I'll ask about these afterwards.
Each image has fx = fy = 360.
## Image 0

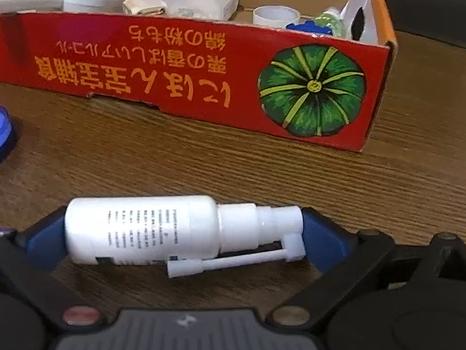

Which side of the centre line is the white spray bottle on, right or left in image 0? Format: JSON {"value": "left"}
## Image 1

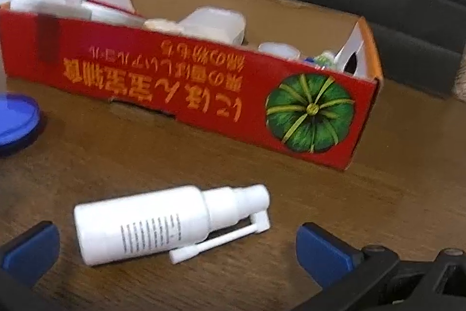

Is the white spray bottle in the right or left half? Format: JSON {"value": "left"}
